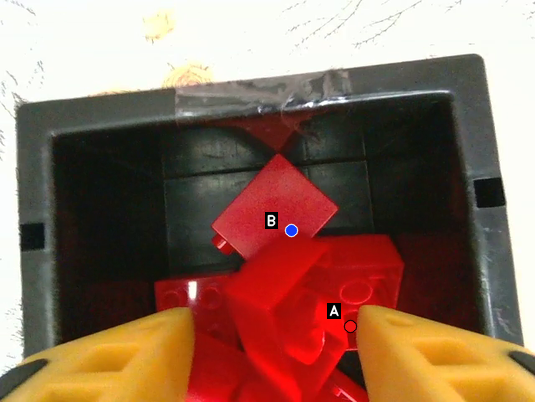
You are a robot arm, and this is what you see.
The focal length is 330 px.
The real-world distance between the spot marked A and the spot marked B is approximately 3.9 cm.
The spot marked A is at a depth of 11.2 cm.
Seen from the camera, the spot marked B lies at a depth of 12.0 cm.
